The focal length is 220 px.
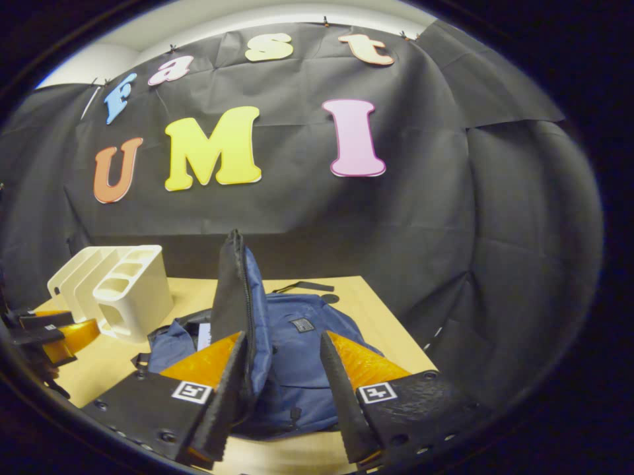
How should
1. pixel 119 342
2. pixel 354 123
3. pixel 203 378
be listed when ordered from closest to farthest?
pixel 203 378
pixel 119 342
pixel 354 123

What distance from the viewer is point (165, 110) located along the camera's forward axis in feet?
1.835

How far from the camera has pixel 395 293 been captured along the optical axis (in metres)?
0.701

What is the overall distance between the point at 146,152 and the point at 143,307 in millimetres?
666

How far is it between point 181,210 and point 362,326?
2.192ft

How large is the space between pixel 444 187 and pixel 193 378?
759mm

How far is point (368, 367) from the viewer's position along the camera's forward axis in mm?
88

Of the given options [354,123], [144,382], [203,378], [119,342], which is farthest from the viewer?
[354,123]

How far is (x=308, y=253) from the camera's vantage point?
679mm

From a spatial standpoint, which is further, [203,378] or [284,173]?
[284,173]

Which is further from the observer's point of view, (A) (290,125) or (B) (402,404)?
(A) (290,125)

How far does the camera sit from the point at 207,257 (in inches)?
25.60

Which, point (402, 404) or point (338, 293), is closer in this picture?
point (402, 404)

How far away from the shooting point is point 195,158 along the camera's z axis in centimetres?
59.8

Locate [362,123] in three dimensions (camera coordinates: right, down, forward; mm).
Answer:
(154, -394, 570)

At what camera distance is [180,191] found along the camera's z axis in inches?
23.95

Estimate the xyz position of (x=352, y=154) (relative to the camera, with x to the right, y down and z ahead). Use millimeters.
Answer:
(110, -274, 587)

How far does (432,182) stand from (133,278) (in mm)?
853

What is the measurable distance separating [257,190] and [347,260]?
0.374 metres

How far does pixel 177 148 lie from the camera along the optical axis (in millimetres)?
588

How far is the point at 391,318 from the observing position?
48.1 cm

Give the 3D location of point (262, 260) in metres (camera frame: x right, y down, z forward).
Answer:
(-0.170, 0.079, 0.666)

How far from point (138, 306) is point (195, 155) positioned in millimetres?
562
